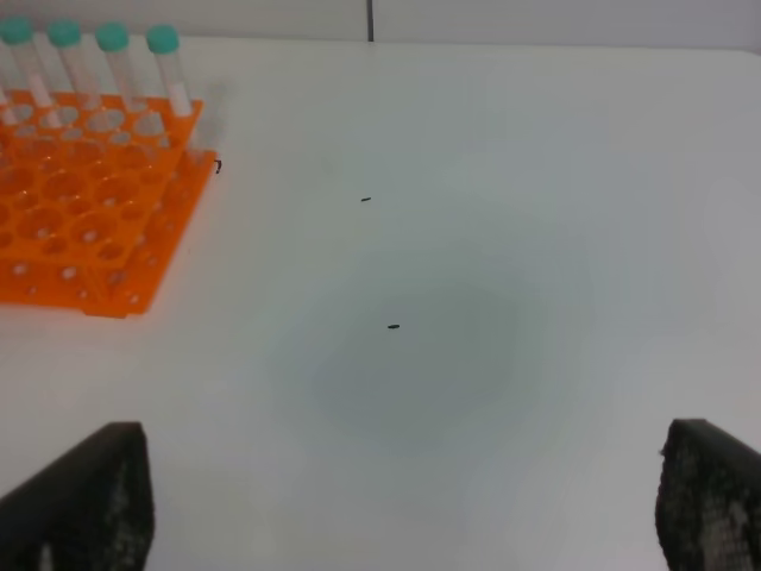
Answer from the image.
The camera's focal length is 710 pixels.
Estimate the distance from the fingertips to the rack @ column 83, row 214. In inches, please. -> 15.7
